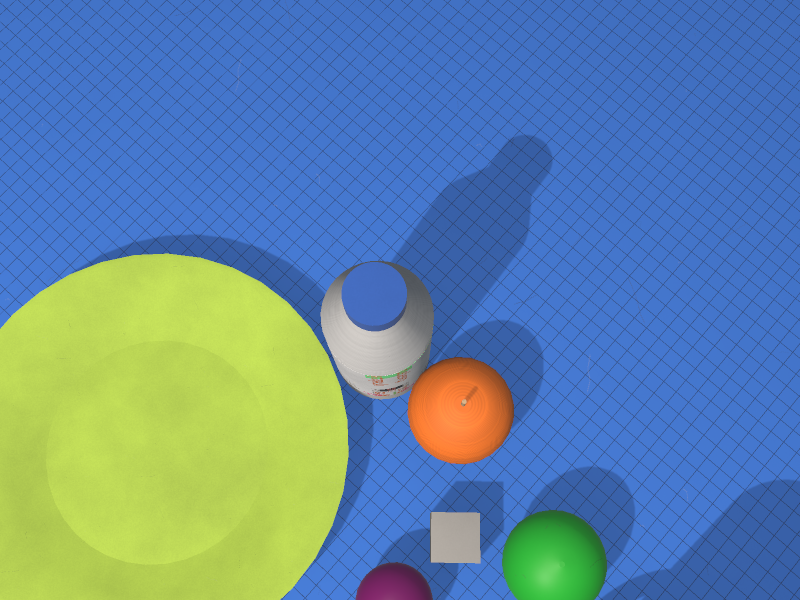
For this image, determine the depth of the ball seen at [554, 558]. Answer in m.

Approximately 0.505 metres.

Calculate the distance from the ball seen at [554, 558] to the block seen at [454, 537]. Answer in m.

Approximately 0.059 metres.

which one closer to camera, the bottle seen at [378, 328] or the block seen at [454, 537]?

The bottle.

Not the pixel distance, the real one: how far is the plate seen at [164, 437] from the bottle seen at [378, 328]? Answer in m.

Approximately 0.194 metres.

depth of the spot at [49, 411]
Answer in m.

Approximately 0.577 metres.

The plate seen at [164, 437] — depth? Answer in m.

Approximately 0.574 metres.

